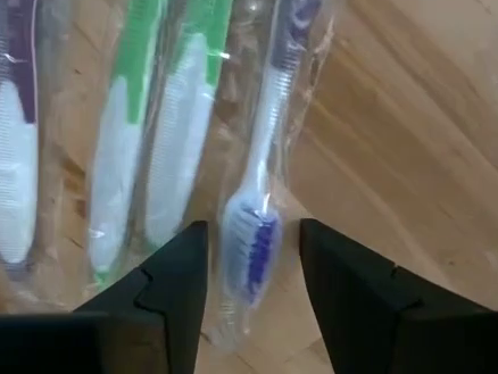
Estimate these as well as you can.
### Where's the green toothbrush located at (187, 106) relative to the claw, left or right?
left

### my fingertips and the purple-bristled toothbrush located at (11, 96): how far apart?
7.9 cm

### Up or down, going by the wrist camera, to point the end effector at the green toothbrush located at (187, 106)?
up

